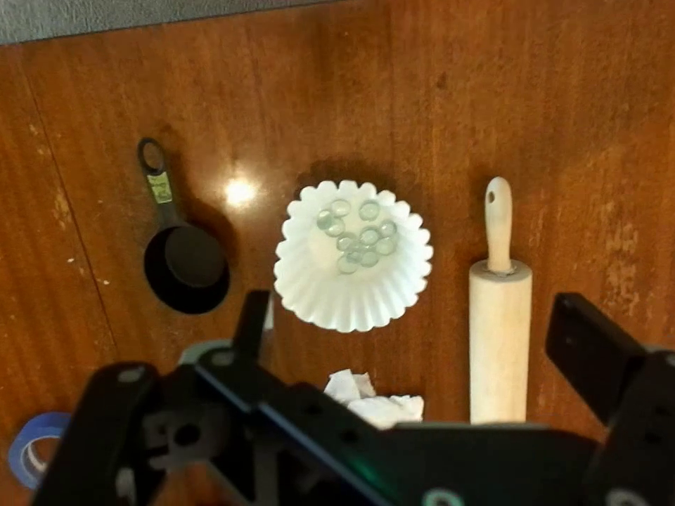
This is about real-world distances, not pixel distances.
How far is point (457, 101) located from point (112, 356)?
0.444 metres

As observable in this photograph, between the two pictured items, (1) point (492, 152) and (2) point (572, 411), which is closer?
(1) point (492, 152)

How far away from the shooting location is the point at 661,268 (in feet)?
1.809

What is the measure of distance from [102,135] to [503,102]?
365 millimetres

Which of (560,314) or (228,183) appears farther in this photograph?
(228,183)

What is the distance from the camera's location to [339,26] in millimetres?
439

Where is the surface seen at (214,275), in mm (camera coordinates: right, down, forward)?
(-127, 23, 522)

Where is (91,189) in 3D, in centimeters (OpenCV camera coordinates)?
(-23.6, -6.1, 48.1)

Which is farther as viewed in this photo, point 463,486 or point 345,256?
point 345,256

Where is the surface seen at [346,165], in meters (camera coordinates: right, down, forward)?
(0.008, -0.083, 0.487)

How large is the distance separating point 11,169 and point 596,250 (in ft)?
1.896

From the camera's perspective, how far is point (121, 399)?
9.7cm

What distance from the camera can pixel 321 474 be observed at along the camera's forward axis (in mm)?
81

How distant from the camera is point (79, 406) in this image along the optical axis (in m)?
0.095

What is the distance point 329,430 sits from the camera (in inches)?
3.37

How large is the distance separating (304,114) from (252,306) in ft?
1.161

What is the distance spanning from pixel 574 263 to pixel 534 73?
0.200m

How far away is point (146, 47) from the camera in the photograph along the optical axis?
0.436 metres

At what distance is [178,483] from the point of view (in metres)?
0.634

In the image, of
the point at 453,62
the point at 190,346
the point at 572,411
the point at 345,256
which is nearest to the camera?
the point at 453,62

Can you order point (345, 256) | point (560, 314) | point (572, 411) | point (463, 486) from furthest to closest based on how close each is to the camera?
point (572, 411) → point (345, 256) → point (560, 314) → point (463, 486)

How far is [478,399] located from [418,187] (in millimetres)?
236

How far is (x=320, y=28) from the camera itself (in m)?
0.439
